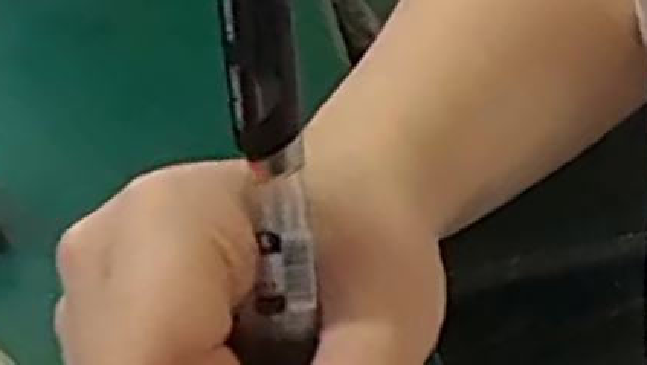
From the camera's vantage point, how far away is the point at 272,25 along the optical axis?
0.737 ft

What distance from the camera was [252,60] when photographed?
222 millimetres

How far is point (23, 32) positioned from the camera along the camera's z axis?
16.43 inches

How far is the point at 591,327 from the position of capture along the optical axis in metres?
0.73

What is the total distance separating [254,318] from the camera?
0.22m

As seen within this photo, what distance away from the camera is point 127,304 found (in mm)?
196

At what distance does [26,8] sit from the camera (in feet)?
1.41
